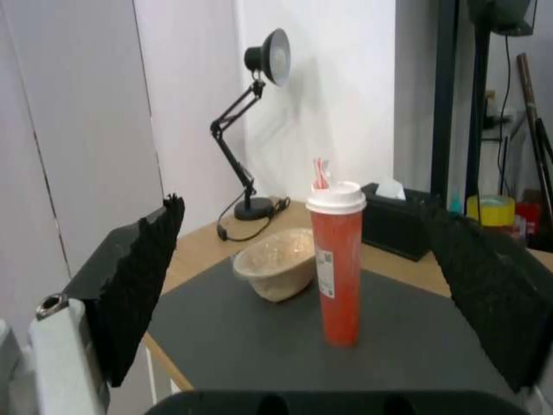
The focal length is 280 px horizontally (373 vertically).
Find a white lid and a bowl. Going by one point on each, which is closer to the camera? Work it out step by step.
White lid: pixel (343, 197), depth ~ 39.4 cm
Bowl: pixel (271, 280), depth ~ 52.3 cm
Comparison: 39.4 < 52.3
Closer to the camera: white lid
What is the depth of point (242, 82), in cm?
126.4
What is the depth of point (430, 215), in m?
0.111
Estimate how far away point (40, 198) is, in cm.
97.2
